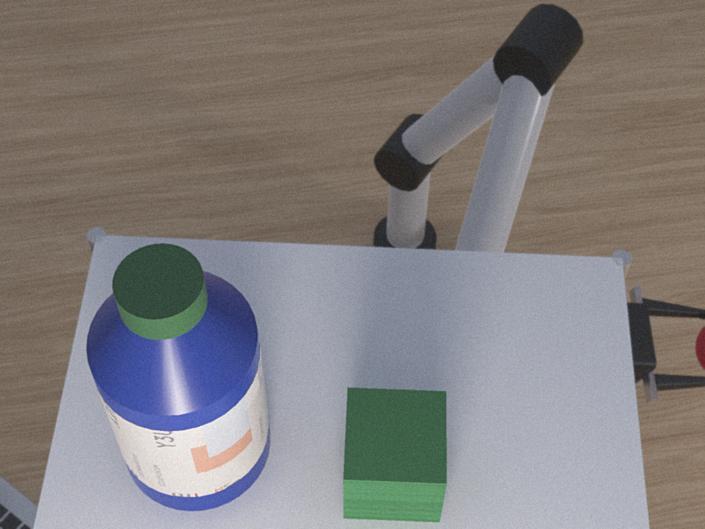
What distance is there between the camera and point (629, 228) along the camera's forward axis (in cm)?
129.2

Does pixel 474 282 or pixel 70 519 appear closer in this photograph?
pixel 70 519

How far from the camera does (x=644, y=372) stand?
1.020 meters

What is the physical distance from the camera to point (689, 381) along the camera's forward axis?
1031 mm

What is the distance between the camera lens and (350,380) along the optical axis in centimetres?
49.4

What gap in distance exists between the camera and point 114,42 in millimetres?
1450

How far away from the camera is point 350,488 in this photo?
43.4 cm

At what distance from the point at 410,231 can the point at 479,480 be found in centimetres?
74.5

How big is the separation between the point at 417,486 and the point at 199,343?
10.5 cm

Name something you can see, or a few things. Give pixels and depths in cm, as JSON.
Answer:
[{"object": "bottle", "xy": [181, 379], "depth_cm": 38.5}]

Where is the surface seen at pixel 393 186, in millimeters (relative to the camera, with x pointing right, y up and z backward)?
(41, 78, -1154)

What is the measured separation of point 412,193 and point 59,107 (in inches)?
19.50

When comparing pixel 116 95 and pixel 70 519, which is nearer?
pixel 70 519

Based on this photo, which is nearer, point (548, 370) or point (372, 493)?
point (372, 493)

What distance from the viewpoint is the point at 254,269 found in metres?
0.526

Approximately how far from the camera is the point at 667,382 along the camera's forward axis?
102.4 centimetres

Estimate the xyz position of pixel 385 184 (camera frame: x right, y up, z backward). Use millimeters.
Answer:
(38, 93, -1325)

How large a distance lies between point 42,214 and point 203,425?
3.124ft
